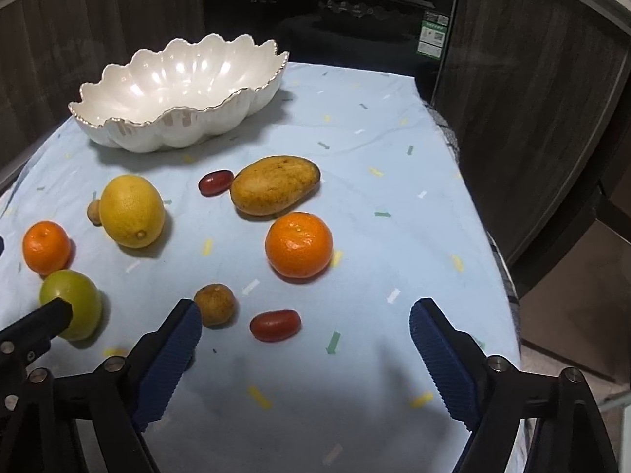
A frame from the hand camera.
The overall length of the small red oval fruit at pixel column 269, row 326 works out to three centimetres.
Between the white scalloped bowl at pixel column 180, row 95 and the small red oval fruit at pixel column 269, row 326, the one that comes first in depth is the small red oval fruit.
